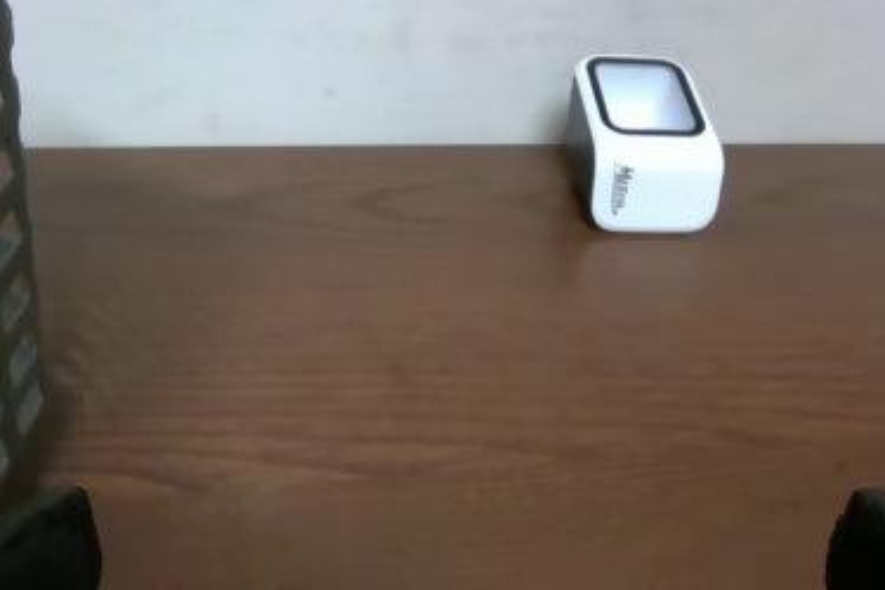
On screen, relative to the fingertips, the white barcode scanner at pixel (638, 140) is higher.
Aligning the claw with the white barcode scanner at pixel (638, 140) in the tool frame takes 11.7 centimeters to the right and 7.8 centimeters down.
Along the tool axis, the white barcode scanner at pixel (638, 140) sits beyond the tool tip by 41.6 centimeters.
